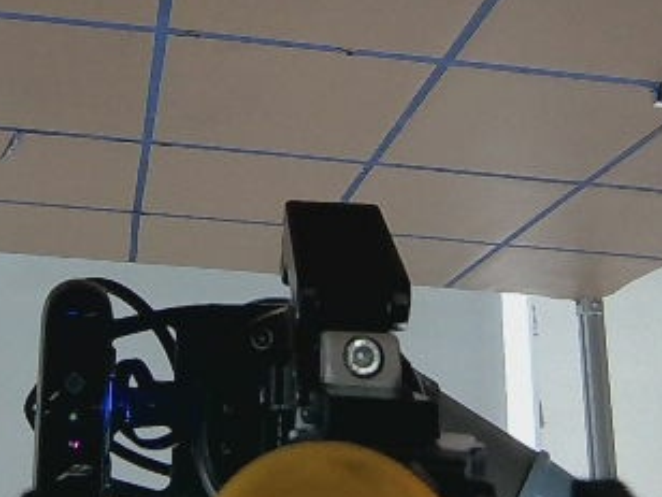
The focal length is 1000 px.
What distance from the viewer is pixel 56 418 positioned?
0.326 metres

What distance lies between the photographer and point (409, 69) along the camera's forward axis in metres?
0.858

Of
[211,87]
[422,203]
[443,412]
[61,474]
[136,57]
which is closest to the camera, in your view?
[61,474]

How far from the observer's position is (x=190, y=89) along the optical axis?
35.32 inches

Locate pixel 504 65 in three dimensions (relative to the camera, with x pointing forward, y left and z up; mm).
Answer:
(849, -146, 154)

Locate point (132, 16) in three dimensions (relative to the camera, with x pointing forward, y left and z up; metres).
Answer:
(0.766, 0.156, 0.182)

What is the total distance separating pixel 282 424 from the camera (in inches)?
12.24

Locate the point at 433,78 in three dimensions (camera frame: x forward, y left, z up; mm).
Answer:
(872, -89, 148)

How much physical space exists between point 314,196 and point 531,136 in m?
0.281

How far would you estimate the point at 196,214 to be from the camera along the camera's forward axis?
1.239 m

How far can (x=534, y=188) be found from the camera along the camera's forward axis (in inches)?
44.62

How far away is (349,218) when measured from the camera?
279mm

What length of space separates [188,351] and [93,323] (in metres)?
0.034

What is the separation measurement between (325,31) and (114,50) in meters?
0.181

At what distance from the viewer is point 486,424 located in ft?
1.491

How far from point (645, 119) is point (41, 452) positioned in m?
0.764

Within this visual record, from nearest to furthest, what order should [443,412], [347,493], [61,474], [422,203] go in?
[347,493] → [61,474] → [443,412] → [422,203]

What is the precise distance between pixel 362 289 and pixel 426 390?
51mm

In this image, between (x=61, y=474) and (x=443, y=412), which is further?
(x=443, y=412)

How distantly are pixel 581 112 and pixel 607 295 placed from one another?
0.726 metres

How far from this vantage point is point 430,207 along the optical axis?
3.940ft

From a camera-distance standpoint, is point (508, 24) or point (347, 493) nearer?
point (347, 493)

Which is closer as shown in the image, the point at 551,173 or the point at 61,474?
the point at 61,474
